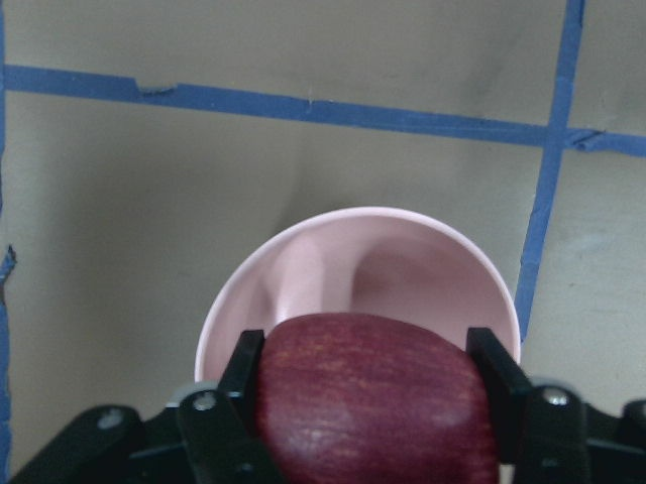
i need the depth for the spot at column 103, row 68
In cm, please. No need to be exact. 19 cm.
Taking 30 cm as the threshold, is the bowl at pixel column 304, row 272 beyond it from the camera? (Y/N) N.
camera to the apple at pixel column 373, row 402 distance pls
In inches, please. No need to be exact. 5 in.
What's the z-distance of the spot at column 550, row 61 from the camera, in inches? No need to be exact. 8 in.
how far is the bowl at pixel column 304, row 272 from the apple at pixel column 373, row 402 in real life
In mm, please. 98 mm.
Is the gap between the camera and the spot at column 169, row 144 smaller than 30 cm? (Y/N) Y.
